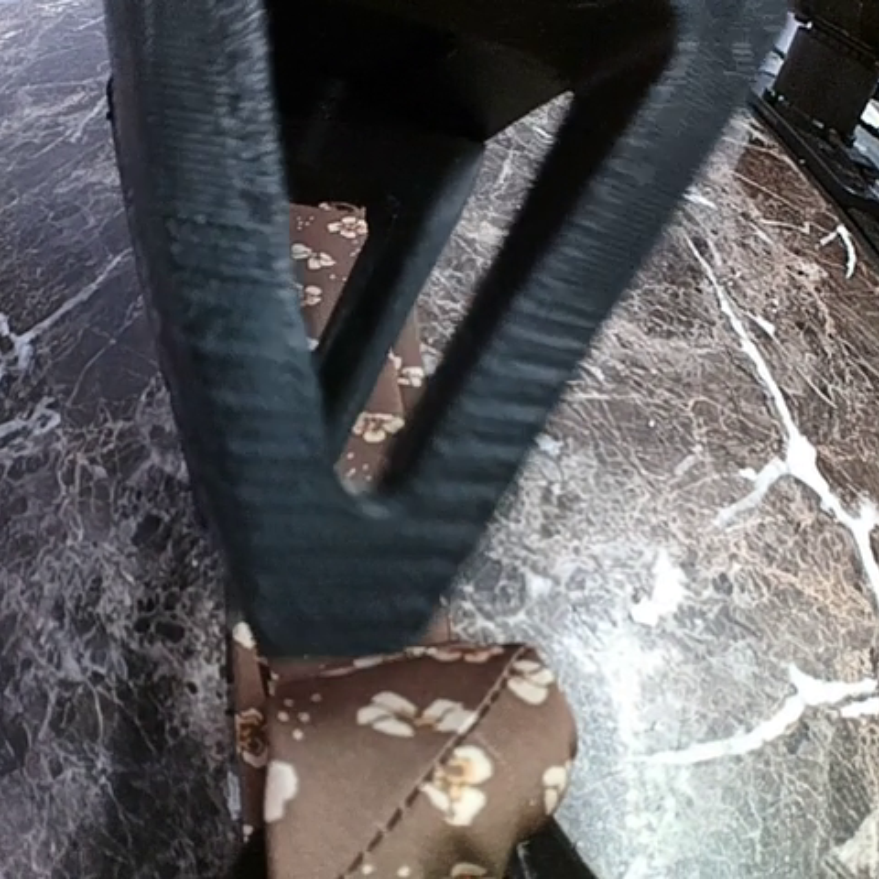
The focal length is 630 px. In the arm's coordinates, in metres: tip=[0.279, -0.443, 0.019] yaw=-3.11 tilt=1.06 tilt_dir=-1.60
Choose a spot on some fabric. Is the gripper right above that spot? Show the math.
Fabric: pixel (409, 764)
Where the gripper would land: (406, 775)
Gap right in the image ≈ -0.003 m
Gap up in the image ≈ -0.002 m
Image right, in the arm's axes = (cos(yaw), sin(yaw)) = (cos(-3.11), sin(-3.11)) = (-1.000, -0.032)
Image up, in the arm's axes = (-sin(yaw), cos(yaw)) = (0.032, -1.000)
Move = gap right × image right + gap up × image up = -0.003 × (-1.000, -0.032) + (-0.002) × (0.032, -1.000) = (0.003, 0.002) m
Target = tip + move = (0.279, -0.443) + (0.003, 0.002) = (0.282, -0.441) m
Length of the move = √(0.003² + 0.002²) = 0.004 m
Lined up (within 0.02 m)? 0.004 < 0.02, so yes
